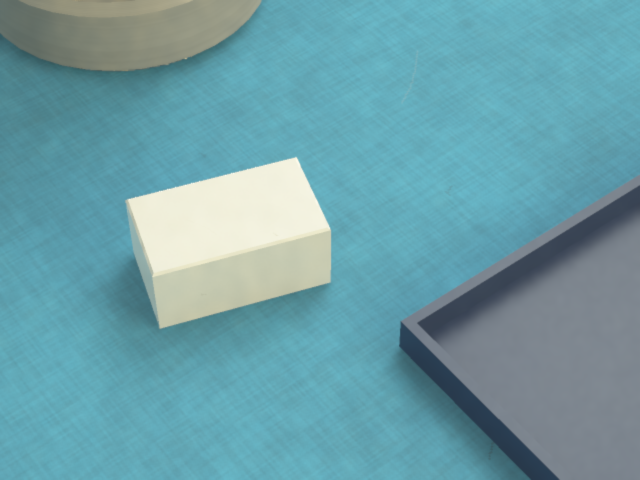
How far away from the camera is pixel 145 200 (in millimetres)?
471

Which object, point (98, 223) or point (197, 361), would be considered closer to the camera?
point (197, 361)

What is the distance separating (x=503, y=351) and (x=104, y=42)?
0.201 m

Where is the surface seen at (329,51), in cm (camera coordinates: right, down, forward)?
(0.4, -7.7, 56.4)

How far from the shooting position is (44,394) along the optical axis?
453 millimetres

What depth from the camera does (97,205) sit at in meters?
0.508

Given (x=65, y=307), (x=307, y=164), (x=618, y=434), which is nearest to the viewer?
(x=618, y=434)

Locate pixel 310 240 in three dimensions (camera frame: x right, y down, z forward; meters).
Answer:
(-0.003, 0.000, 0.463)

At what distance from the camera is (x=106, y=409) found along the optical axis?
1.473ft

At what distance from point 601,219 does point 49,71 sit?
22.6cm

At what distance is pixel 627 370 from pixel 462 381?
0.058 m

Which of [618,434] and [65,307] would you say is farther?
[65,307]

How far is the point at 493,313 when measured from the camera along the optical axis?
471 mm

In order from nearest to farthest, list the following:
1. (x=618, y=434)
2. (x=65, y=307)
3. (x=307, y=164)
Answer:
(x=618, y=434), (x=65, y=307), (x=307, y=164)

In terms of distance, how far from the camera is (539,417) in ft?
1.452

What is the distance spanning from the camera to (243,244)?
457mm

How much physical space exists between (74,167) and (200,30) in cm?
7.7

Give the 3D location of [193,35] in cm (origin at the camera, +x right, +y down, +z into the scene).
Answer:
(-5.0, -8.1, 55.0)

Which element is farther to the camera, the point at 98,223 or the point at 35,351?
the point at 98,223

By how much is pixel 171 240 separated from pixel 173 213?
12 mm

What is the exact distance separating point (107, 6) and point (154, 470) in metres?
0.190

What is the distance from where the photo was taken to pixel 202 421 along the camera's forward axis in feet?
1.463

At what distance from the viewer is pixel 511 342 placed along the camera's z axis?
1.517 feet
